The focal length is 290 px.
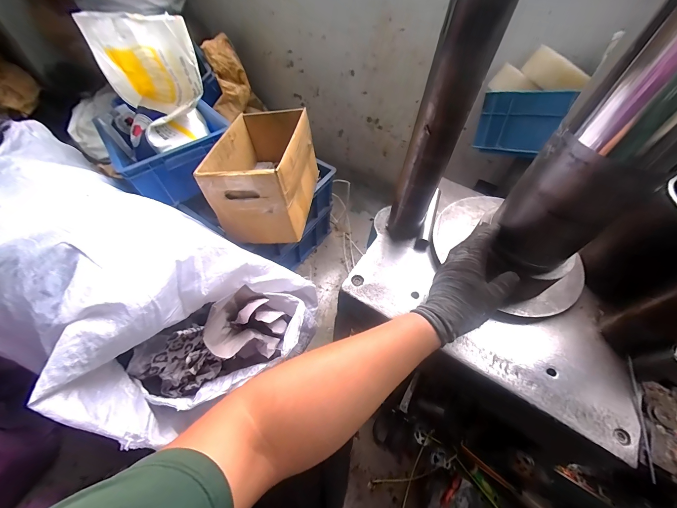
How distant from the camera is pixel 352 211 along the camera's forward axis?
48.44 inches

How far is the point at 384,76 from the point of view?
0.999 meters

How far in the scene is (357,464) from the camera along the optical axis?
0.711 meters

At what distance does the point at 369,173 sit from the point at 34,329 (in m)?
1.178

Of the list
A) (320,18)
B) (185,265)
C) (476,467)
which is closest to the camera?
(185,265)

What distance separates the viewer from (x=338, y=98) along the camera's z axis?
3.704 feet

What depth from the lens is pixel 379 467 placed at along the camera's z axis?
2.330ft

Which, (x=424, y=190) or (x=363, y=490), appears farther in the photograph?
(x=363, y=490)

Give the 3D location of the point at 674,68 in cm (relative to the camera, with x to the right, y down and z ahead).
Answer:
(28.2, -15.5, 24.1)

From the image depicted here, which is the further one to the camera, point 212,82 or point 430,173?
point 212,82

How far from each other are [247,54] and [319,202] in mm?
788

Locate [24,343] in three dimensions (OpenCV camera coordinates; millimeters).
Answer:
(-511, 146, 469)

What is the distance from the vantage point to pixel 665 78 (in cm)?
24.7

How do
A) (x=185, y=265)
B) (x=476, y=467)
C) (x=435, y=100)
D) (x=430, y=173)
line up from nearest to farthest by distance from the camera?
1. (x=435, y=100)
2. (x=430, y=173)
3. (x=185, y=265)
4. (x=476, y=467)

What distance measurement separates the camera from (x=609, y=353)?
1.482 ft

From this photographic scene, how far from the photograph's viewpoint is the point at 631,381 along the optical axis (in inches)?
16.77

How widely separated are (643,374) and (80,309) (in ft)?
2.699

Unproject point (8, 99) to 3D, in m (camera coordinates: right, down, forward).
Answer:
(-1.238, -0.580, 1.078)

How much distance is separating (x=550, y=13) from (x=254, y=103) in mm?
989

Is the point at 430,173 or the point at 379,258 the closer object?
the point at 430,173

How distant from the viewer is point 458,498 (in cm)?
65.1

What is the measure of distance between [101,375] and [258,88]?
3.949 feet

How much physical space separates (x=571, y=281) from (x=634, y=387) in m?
0.170
